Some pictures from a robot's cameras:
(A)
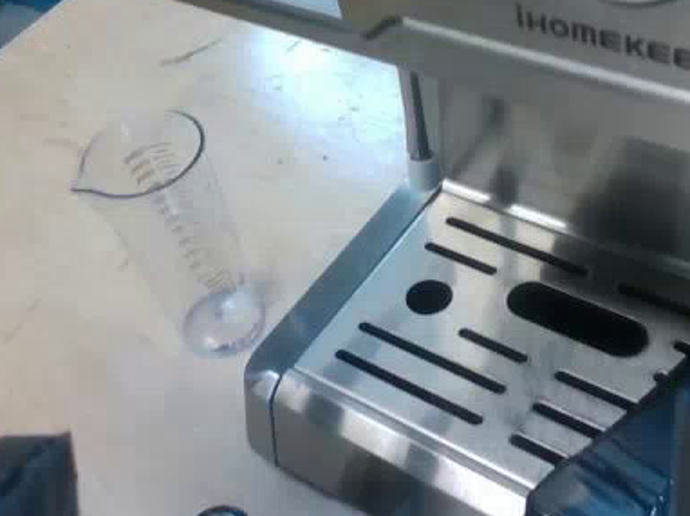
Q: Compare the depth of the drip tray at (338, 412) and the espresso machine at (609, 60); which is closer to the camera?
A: the espresso machine
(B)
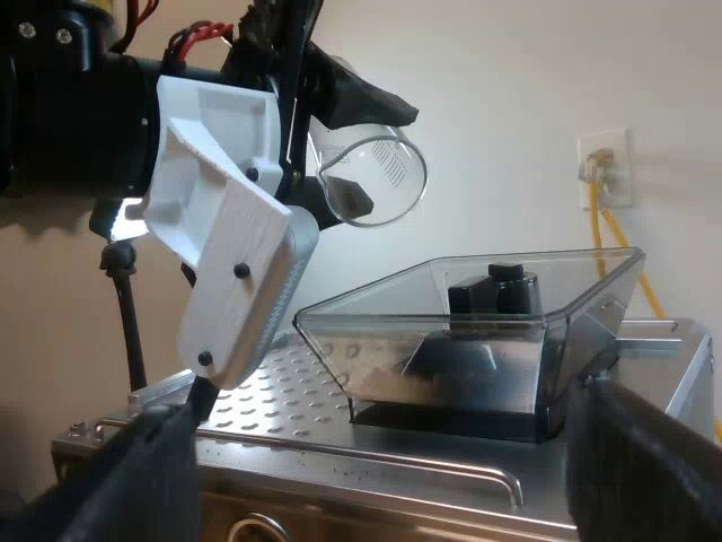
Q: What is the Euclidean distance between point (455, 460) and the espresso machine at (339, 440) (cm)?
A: 6.0 centimeters
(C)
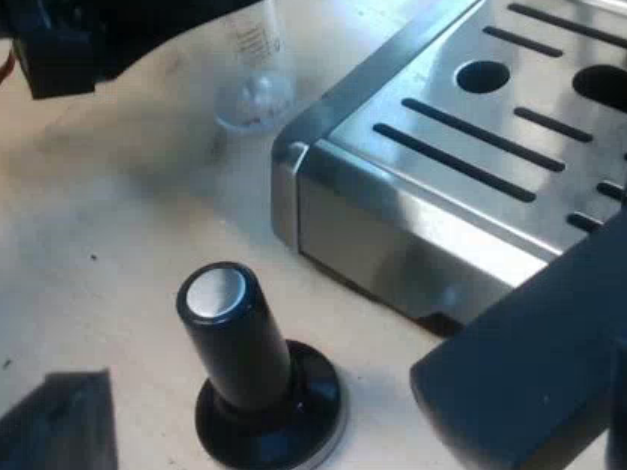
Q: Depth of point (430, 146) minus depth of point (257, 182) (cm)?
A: -9.0 centimeters
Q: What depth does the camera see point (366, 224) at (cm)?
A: 30.3 centimeters
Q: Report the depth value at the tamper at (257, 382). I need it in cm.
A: 27.9 centimeters
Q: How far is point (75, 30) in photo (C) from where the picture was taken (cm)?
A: 29.0 centimeters
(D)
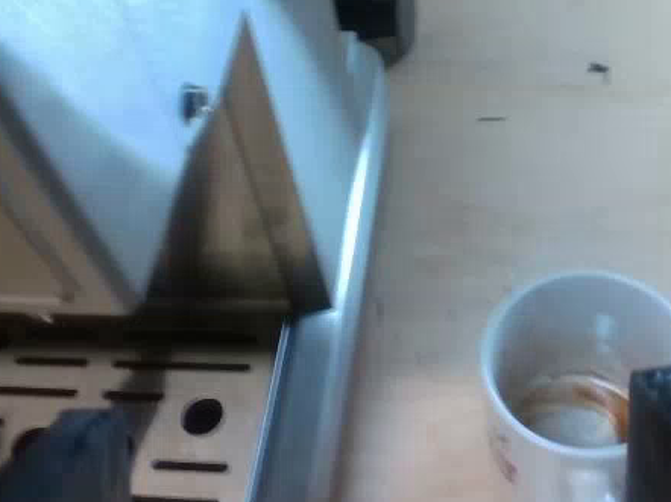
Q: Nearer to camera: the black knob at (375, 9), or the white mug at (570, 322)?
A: the white mug
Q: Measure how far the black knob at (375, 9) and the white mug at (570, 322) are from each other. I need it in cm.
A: 27.0 centimeters
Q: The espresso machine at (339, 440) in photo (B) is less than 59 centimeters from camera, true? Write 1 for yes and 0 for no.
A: 1
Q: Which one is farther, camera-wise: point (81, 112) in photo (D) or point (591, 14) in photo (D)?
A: point (591, 14) in photo (D)
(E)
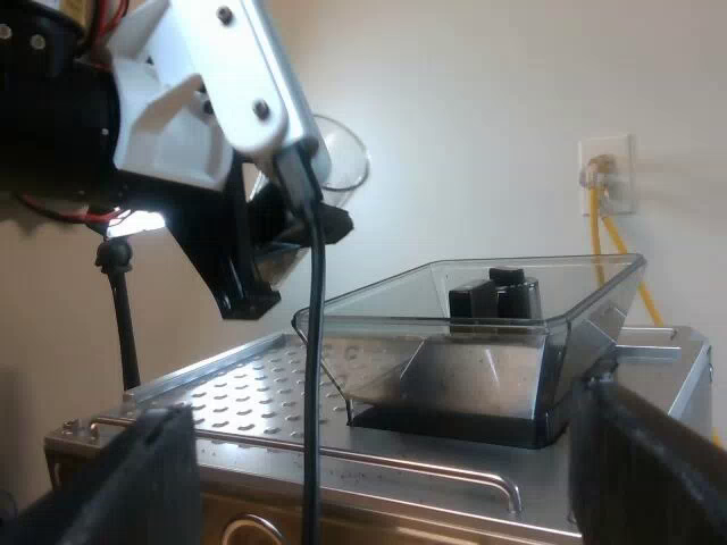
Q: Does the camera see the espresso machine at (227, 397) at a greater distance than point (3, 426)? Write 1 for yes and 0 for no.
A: 0
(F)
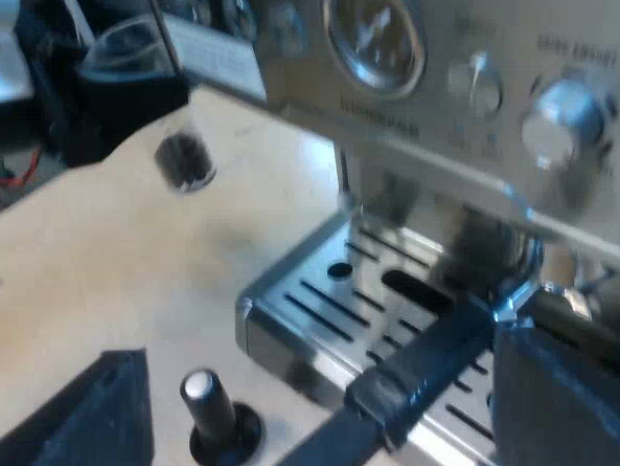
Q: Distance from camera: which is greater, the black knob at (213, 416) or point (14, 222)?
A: point (14, 222)
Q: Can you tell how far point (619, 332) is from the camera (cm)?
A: 37.4 centimeters
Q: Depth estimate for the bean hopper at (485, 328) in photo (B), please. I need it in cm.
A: 28.2 centimeters
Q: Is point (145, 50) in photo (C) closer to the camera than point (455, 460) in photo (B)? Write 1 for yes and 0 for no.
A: 0
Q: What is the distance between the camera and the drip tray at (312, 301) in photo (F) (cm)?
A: 44.1 centimeters
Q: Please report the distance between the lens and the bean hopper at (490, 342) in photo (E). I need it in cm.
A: 28.4 centimeters
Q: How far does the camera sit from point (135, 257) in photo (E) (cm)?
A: 158.8 centimeters
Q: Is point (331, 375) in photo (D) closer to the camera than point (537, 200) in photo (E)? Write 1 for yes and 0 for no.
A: 1
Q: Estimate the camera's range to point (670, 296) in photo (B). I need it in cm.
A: 102.4 centimeters
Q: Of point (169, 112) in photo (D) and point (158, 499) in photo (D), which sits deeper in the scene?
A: point (158, 499) in photo (D)
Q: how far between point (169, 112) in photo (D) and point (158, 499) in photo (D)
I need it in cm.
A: 19.9 centimeters
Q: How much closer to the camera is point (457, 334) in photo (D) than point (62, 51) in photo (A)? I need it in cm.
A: 23.0 centimeters
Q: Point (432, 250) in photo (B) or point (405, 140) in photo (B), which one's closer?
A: point (405, 140) in photo (B)
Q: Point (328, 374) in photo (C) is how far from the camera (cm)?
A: 30.8 centimeters
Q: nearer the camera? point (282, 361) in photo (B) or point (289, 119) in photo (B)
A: point (289, 119) in photo (B)
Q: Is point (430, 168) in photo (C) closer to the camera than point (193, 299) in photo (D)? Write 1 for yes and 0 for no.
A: 1
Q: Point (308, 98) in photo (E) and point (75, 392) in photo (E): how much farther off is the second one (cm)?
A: 56.3 centimeters
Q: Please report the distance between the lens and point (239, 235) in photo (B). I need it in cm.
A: 25.0 centimeters
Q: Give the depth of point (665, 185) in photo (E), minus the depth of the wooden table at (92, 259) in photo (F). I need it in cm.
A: 40.1 centimeters
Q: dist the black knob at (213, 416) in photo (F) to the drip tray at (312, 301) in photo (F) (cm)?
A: 10.0 centimeters
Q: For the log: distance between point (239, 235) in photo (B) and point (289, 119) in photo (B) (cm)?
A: 7.4 centimeters
